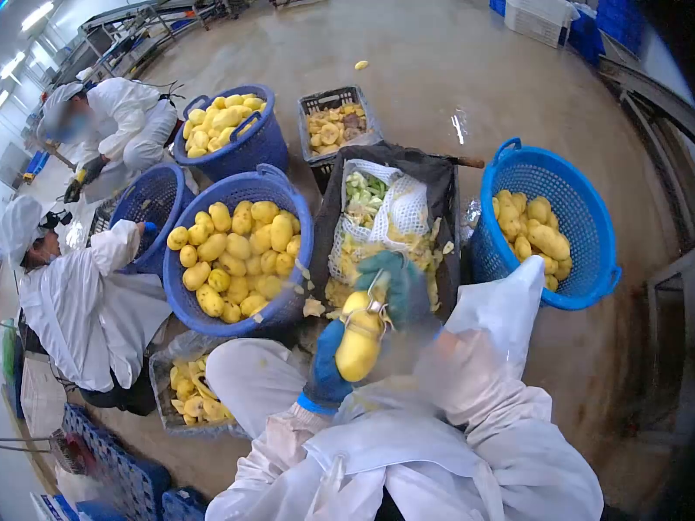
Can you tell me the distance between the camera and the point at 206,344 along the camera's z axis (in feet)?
2.260

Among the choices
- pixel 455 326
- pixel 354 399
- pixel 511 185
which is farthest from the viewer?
pixel 511 185

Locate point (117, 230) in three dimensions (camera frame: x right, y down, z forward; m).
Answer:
(-0.645, -0.091, 0.545)

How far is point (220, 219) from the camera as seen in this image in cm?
73.4

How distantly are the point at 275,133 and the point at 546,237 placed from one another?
997mm

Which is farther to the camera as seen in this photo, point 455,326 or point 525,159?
point 525,159

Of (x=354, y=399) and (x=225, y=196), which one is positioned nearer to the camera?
(x=354, y=399)

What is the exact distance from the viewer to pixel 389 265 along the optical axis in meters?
0.350

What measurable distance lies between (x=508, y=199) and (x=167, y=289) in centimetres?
103.2

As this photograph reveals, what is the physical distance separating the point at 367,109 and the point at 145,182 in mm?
947

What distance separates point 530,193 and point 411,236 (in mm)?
498

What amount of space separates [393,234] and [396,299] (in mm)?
394

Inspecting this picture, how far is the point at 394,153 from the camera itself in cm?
67.2

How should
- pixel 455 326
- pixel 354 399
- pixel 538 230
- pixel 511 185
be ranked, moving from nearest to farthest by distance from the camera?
1. pixel 354 399
2. pixel 455 326
3. pixel 538 230
4. pixel 511 185

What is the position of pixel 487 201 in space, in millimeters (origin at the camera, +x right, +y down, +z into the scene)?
(337, -140, 566)

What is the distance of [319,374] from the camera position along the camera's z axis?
1.119 ft

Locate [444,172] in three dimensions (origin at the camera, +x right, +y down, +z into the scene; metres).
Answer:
(0.258, -0.229, 0.644)

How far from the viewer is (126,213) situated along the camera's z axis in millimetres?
835

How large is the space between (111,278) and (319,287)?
663 mm

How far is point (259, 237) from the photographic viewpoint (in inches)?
29.43

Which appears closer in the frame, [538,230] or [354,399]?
[354,399]

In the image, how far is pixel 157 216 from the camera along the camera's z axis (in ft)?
3.293

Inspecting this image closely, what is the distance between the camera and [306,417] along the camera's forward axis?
1.108 ft
